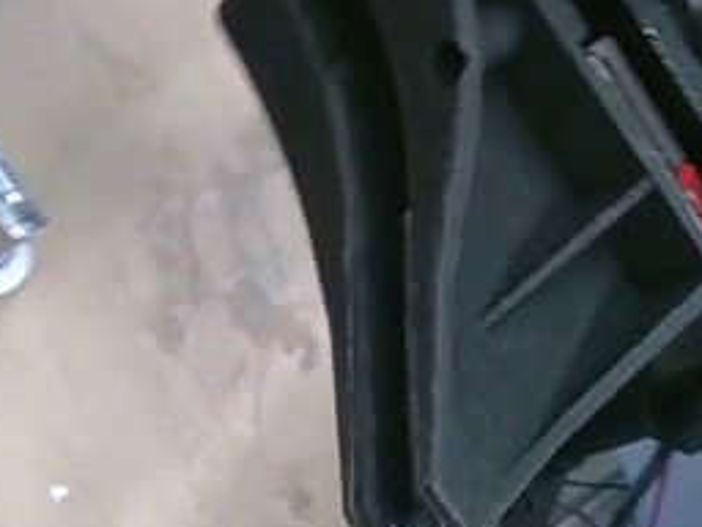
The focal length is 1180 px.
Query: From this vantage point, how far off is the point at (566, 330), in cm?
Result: 21.1 centimeters
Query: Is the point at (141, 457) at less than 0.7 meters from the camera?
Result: yes
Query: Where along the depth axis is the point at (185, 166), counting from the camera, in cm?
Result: 45.7 centimeters
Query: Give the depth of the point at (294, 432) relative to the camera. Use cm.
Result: 44.8 centimeters
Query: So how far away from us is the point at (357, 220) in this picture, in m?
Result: 0.219 meters
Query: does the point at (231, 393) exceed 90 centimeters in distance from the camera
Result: no
